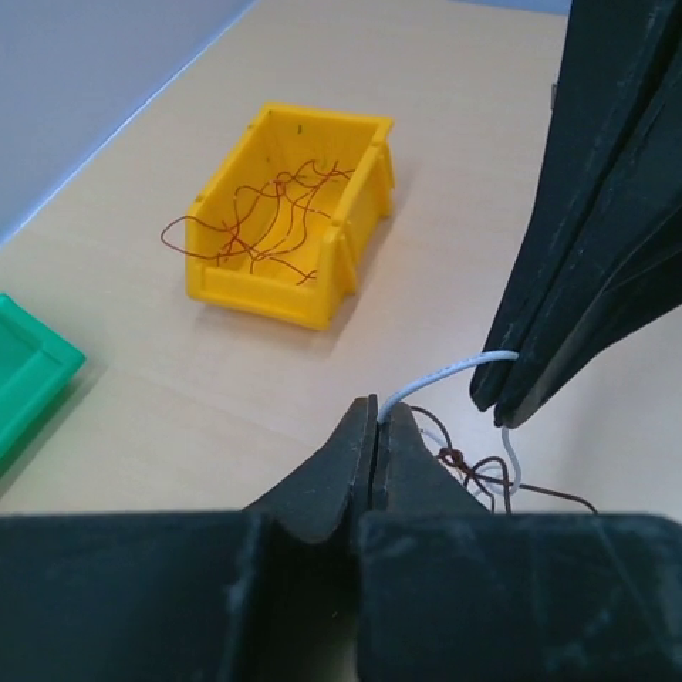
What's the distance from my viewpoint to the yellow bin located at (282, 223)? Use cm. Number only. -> 49.9
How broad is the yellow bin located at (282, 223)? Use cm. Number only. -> 13.5
